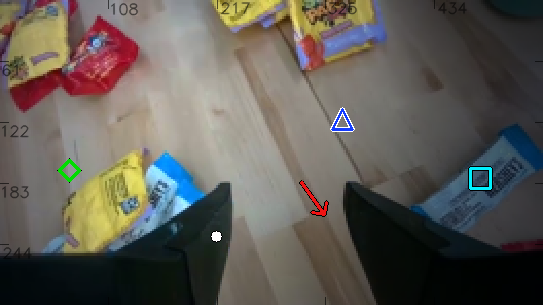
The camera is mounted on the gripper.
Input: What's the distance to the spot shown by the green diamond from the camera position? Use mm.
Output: Around 241 millimeters.
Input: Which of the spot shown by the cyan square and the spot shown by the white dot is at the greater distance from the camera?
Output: The spot shown by the cyan square.
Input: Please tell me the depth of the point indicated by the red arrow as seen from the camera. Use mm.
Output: Around 194 millimeters.
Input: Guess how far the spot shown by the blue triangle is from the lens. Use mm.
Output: Around 210 millimeters.
